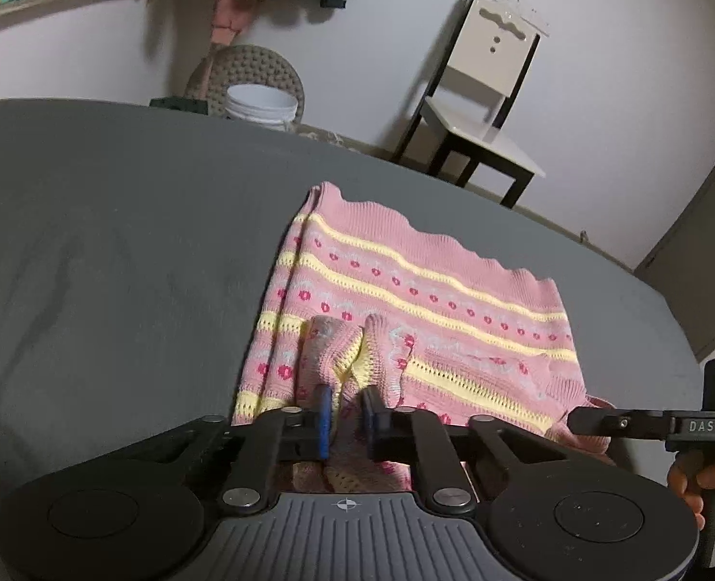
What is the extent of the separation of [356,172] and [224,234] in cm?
20.1

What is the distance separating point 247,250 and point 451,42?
1.29 metres

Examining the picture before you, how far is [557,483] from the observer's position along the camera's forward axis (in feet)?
0.19

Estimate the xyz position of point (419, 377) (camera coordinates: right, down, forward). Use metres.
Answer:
(0.034, 0.047, 0.191)

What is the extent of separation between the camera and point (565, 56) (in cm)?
112.8

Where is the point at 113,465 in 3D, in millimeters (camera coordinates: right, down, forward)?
(-53, 37, 58)

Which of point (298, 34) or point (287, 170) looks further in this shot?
point (298, 34)

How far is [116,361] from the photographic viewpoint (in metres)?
0.17

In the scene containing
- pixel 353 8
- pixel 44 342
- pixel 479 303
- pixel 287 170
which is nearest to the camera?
pixel 44 342

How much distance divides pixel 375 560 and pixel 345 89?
5.020ft

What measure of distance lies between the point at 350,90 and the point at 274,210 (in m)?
1.24

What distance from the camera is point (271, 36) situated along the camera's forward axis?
1122 mm

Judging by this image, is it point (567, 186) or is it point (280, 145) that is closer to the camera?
point (280, 145)

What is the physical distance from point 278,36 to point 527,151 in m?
1.19

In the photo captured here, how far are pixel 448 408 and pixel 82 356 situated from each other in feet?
0.69

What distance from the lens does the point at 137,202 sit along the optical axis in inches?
10.16

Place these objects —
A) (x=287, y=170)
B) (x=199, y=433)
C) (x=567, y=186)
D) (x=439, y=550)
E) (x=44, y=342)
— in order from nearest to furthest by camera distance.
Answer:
1. (x=439, y=550)
2. (x=199, y=433)
3. (x=44, y=342)
4. (x=287, y=170)
5. (x=567, y=186)

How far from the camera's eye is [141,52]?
2.661ft

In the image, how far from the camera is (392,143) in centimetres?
148.6

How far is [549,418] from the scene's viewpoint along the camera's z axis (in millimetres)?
189

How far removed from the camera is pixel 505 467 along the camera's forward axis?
0.07 m

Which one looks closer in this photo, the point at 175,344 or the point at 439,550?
the point at 439,550

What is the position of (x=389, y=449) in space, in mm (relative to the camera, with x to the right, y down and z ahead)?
(10, 48, 103)
